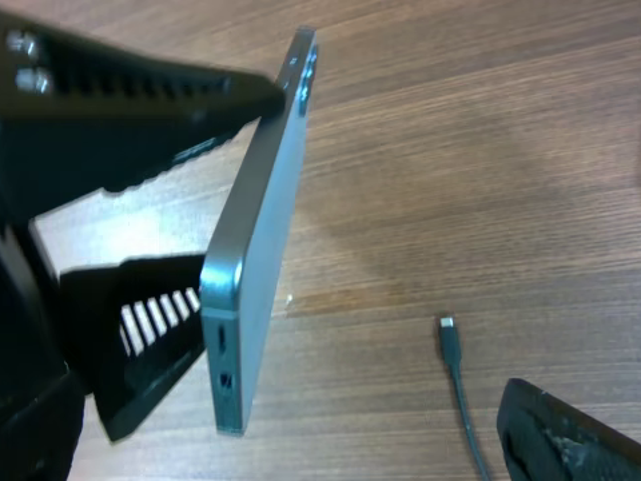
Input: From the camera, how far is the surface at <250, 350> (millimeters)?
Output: 101 millimeters
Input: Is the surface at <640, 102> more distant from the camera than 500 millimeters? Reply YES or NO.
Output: NO
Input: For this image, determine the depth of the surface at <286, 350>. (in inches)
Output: 13.0 inches
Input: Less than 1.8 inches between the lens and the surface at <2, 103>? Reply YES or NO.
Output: NO
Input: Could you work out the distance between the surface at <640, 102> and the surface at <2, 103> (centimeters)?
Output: 35.8 centimeters
